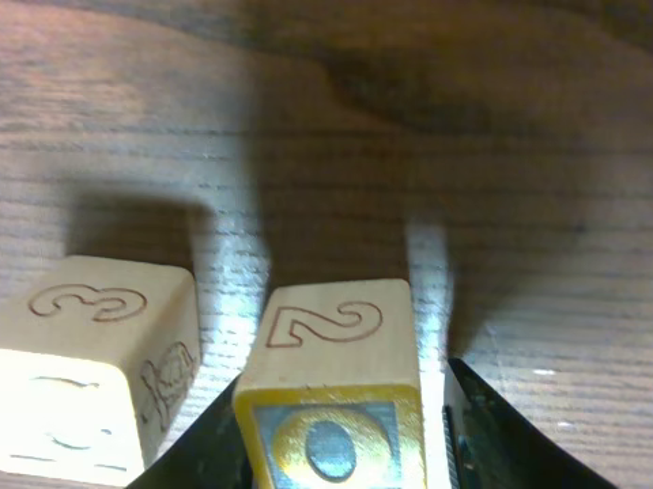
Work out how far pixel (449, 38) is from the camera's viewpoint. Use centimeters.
approx. 7.1 centimeters
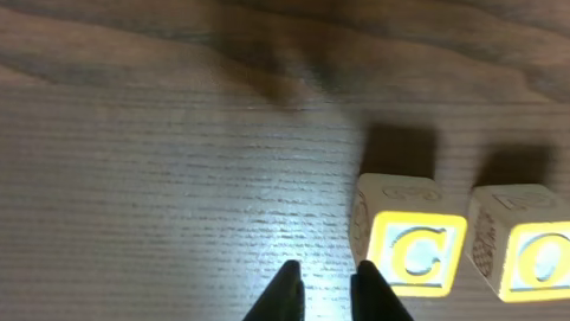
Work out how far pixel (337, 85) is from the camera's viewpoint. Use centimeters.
approx. 13.0 centimeters
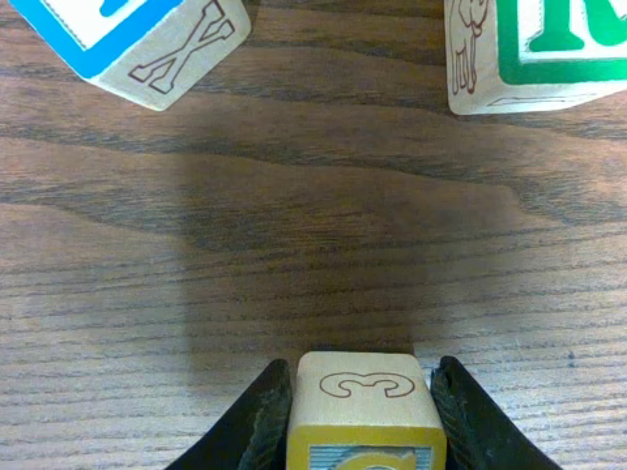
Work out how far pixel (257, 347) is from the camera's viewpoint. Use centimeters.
approx. 10.8 centimeters
